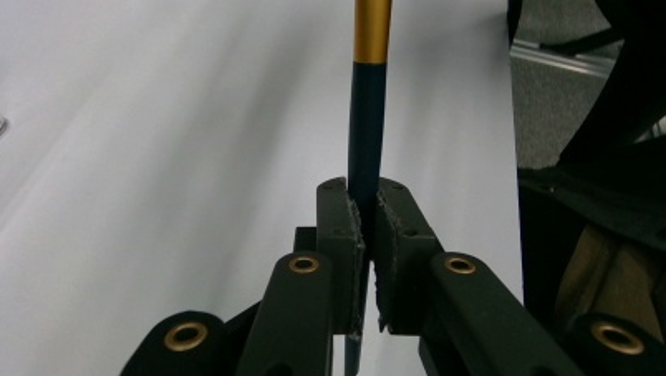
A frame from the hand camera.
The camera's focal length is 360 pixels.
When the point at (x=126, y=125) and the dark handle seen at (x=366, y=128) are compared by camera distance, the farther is the point at (x=126, y=125).
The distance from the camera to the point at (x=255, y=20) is 273 mm.
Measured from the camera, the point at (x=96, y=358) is 162 mm away.
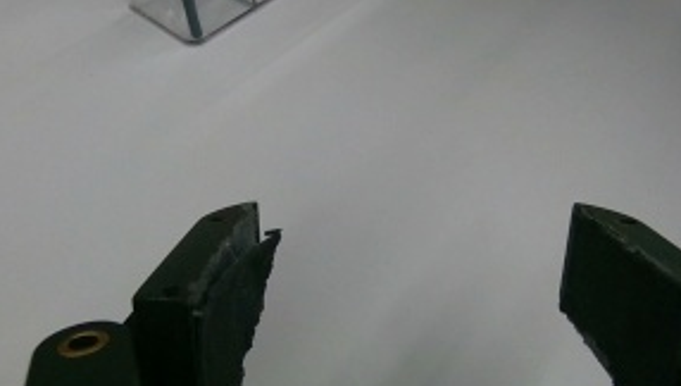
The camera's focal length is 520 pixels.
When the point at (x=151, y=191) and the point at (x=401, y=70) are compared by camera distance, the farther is the point at (x=401, y=70).
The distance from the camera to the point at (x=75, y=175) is 225 mm.
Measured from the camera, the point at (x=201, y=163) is 226 mm away.
